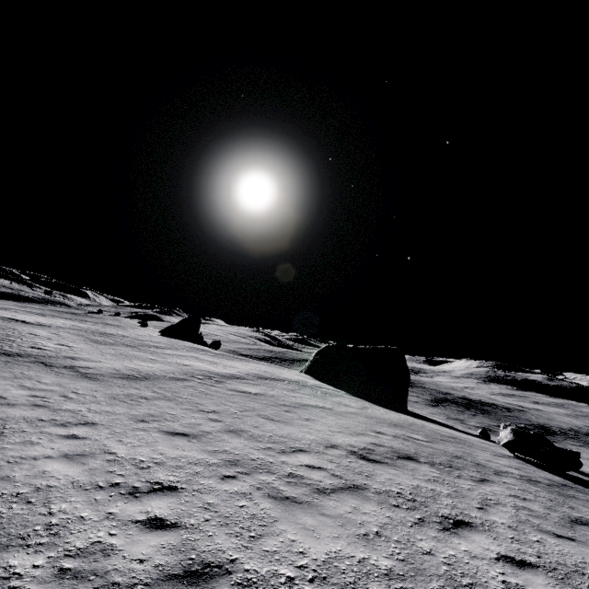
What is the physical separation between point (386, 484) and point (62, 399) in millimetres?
10276

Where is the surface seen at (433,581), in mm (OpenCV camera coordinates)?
(1951, 4038, 4148)

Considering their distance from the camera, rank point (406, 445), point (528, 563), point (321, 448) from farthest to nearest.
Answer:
point (406, 445), point (321, 448), point (528, 563)

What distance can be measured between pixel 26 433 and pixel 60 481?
8.73 feet

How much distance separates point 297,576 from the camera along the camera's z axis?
3820 mm

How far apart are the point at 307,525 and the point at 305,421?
23.3 feet

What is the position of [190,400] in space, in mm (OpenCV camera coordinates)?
(-4312, 4388, 12156)

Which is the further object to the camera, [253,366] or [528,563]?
[253,366]

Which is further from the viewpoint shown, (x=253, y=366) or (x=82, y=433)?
(x=253, y=366)

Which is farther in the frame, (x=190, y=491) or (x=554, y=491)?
(x=554, y=491)

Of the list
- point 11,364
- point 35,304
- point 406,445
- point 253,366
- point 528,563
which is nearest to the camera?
point 528,563

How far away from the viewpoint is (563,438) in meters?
56.5

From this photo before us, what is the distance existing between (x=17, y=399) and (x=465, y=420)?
208 ft

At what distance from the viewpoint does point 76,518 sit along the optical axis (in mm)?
4238

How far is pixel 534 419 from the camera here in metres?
68.9

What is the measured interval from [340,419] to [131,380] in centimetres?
1019

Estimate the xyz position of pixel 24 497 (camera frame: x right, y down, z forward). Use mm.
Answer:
(-4149, 3117, 4523)

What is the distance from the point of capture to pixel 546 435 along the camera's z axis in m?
56.1

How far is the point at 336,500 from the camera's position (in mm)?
6047

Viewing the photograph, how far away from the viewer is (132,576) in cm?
342

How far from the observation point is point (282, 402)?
14.9 metres

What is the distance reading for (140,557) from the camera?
3723 mm

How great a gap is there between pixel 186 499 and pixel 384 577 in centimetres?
334
